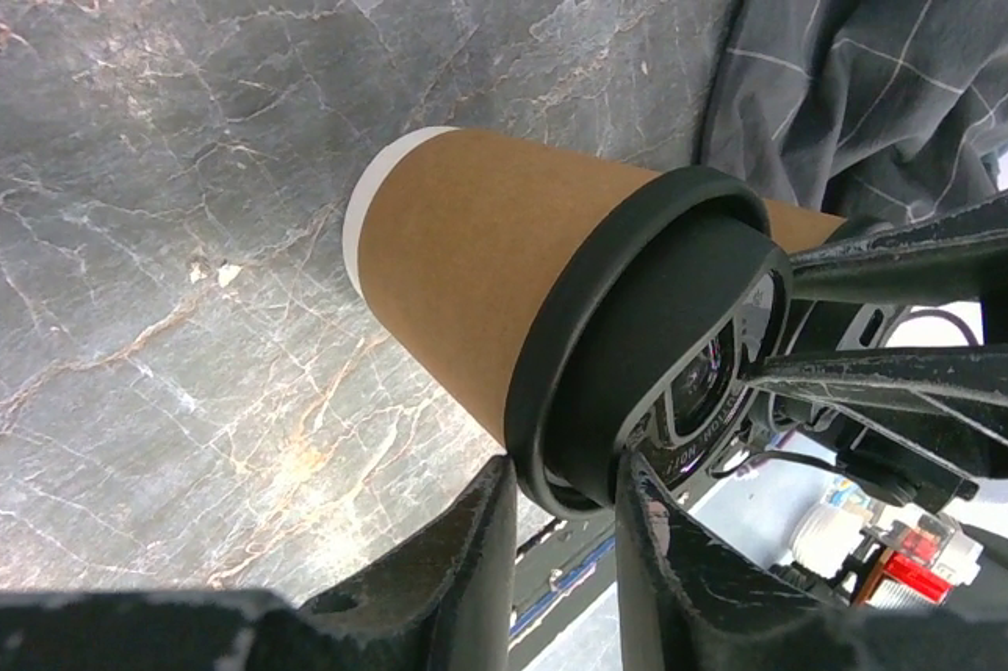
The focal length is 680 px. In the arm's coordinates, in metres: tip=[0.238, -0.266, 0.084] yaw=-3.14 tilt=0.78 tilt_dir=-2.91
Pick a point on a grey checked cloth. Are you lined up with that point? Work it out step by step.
Grey checked cloth: at (878, 93)
Where the gripper would land if lowered vertically: (561, 462)
Error right in the picture ~ 0.268 m
Error up in the picture ~ 0.002 m
Picture right, in the arm's axes = (cos(yaw), sin(yaw)) = (cos(-3.14), sin(-3.14)) = (-1.000, -0.002)
Picture up, in the arm's axes = (-sin(yaw), cos(yaw)) = (0.002, -1.000)
Move = error right * picture right + error up * picture up = 0.268 * (-1.000, -0.002) + 0.002 * (0.002, -1.000) = (-0.268, -0.003) m
New position = tip + move = (0.238, -0.266) + (-0.268, -0.003) = (-0.030, -0.269) m
Length of the move = sqrt((-0.268)**2 + (-0.003)**2) = 0.268 m
Lined up (within 0.02 m)? 0.268 >= 0.02, so no
